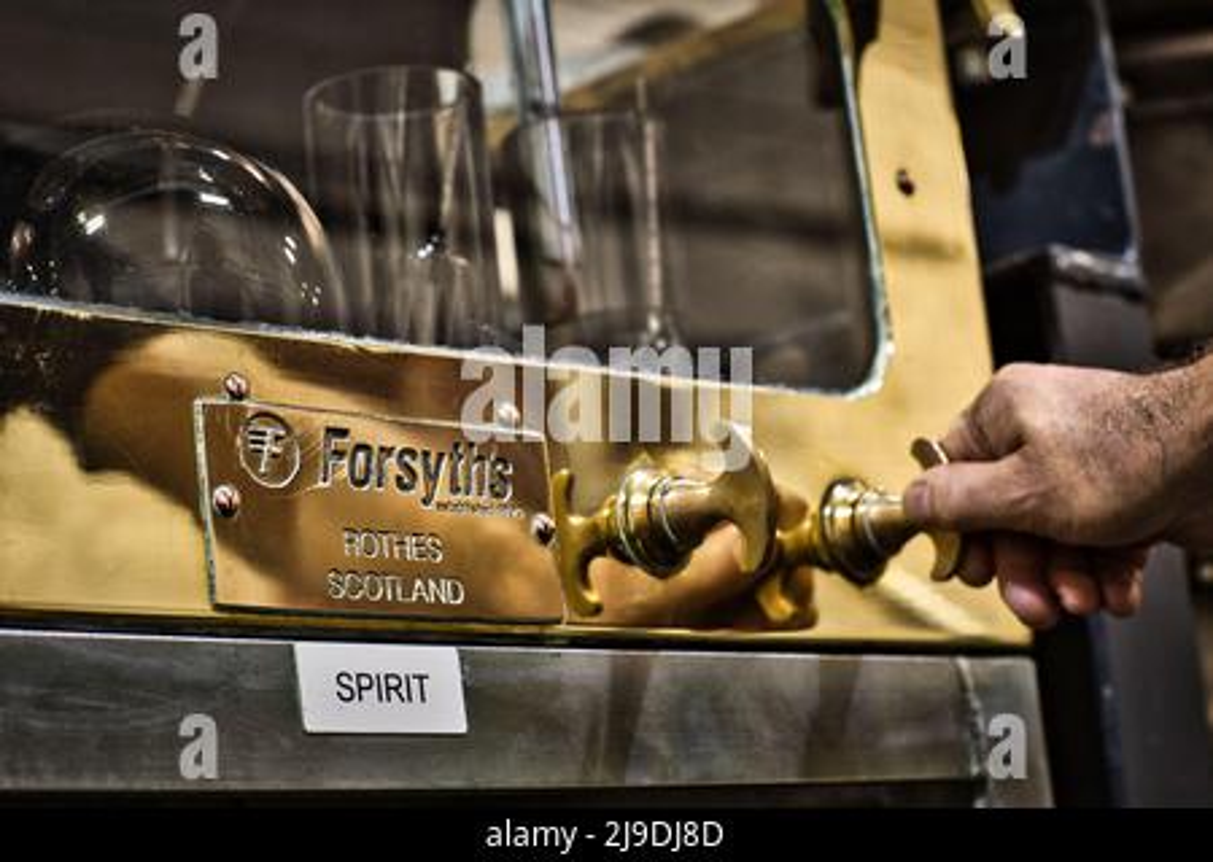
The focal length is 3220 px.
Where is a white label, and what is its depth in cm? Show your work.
Position in the image: (381, 688)
Edge pixels: (300, 682), (462, 693)
Size in the image = sqrt((462 - 300)^2 + (693 - 682)^2) = 162 px
Real size ≈ 7.1 cm
Depth = focal length * real size / size in the image = 3220 * 7.1 / 162 = 141.1 cm
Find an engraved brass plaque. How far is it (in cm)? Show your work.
Position in the image: (373, 515)
Edge pixels: (200, 488), (548, 550)
Size in the image = sqrt((548 - 200)^2 + (550 - 488)^2) = 353 px
Real size ≈ 15.7 cm
Depth = focal length * real size / size in the image = 3220 * 15.7 / 353 = 143.2 cm
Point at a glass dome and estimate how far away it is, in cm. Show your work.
Position in the image: (176, 233)
Edge pixels: (25, 206), (335, 265)
Size in the image = sqrt((335 - 25)^2 + (265 - 206)^2) = 316 px
Real size ≈ 14.3 cm
Depth = focal length * real size / size in the image = 3220 * 14.3 / 316 = 145.7 cm
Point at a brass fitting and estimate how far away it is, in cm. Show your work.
Position in the image: (661, 523)
Edge pixels: (556, 548), (774, 494)
Size in the image = sqrt((774 - 556)^2 + (548 - 494)^2) = 225 px
Real size ≈ 10.5 cm
Depth = focal length * real size / size in the image = 3220 * 10.5 / 225 = 150.3 cm
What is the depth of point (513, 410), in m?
1.509
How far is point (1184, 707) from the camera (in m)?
1.850
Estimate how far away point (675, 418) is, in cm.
158.6
